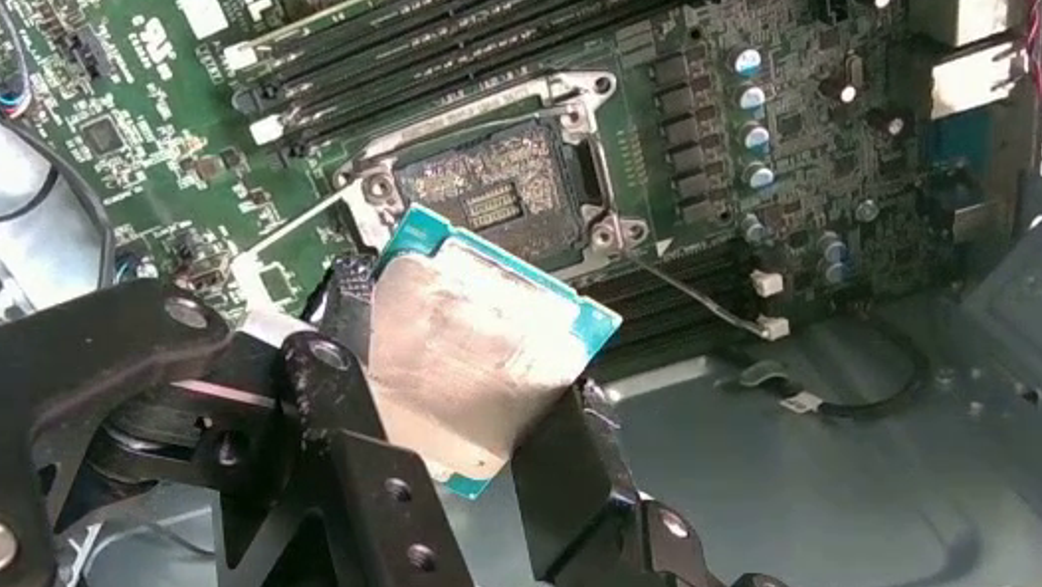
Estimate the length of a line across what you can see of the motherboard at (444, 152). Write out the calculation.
Real size: about 31.5 cm
Endpoints: (68, 152), (985, 152)
Size in pixels = 985 - 68 = 917 px
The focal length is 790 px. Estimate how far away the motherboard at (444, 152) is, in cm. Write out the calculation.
Distance from the camera = focal length * real size / size in pixels = 790 * 31.5 / 917 = 27.1 cm
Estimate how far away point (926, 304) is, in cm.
29.4
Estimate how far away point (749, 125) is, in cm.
26.6
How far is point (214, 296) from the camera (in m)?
0.313
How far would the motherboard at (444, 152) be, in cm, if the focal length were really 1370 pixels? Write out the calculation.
Distance from the camera = focal length * real size / size in pixels = 1370 * 31.5 / 917 = 47.1 cm
